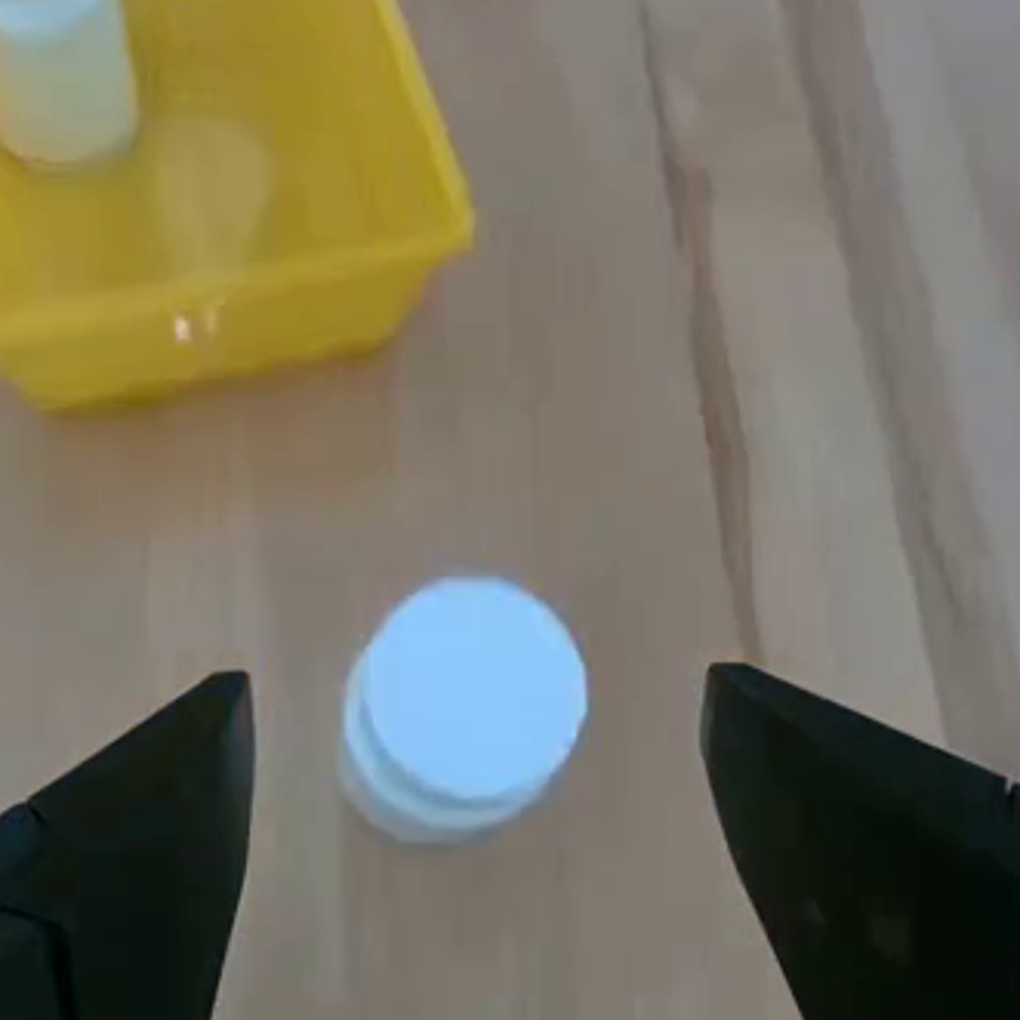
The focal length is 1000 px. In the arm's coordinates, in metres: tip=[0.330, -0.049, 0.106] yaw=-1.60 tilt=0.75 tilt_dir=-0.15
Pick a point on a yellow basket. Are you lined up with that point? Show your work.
Yellow basket: at (288, 146)
Going straight down, the gripper lands at: (405, 780)
Gap right in the image ≈ -0.024 m
Gap up in the image ≈ 0.184 m
Image right, in the arm's axes = (cos(yaw), sin(yaw)) = (cos(-1.60), sin(-1.60)) = (-0.029, -1.000)
Image up, in the arm's axes = (-sin(yaw), cos(yaw)) = (1.000, -0.029)
Move = gap right × image right + gap up × image up = -0.024 × (-0.029, -1.000) + 0.184 × (1.000, -0.029) = (0.185, 0.019) m
New position = tip + move = (0.330, -0.049) + (0.185, 0.019) = (0.515, -0.030) m
Length of the move = √(0.185² + 0.019²) = 0.186 m
Lined up (within 0.02 m)? 0.186 ≥ 0.02, so no
